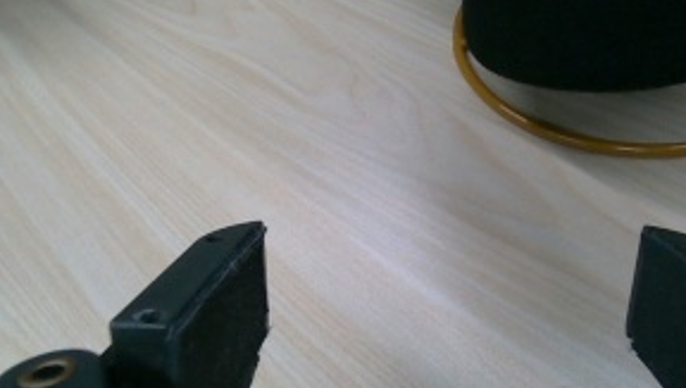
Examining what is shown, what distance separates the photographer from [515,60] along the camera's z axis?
15.4 cm

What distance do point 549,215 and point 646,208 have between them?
0.034 meters

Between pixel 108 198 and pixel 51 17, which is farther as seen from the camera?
pixel 51 17

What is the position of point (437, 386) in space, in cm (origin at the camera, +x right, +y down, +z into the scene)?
(2.8, 5.8, 15.1)

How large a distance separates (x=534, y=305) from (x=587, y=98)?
99 millimetres

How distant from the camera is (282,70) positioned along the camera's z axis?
263 millimetres

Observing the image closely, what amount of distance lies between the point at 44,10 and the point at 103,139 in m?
0.150

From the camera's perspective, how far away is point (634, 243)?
0.541 ft

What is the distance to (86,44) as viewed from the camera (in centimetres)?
31.4

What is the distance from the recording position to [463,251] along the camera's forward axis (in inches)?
7.00

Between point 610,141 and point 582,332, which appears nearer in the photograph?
point 582,332

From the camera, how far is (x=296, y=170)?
219 mm

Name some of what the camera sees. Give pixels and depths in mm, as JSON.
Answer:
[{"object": "hat", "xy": [668, 1], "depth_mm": 115}]

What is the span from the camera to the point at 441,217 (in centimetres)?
18.8

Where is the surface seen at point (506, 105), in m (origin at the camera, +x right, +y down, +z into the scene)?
(0.068, -0.037, 0.211)

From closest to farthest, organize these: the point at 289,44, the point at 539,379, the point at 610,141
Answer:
the point at 539,379 → the point at 610,141 → the point at 289,44

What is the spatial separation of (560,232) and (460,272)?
0.126 ft

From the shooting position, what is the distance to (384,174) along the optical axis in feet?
0.678
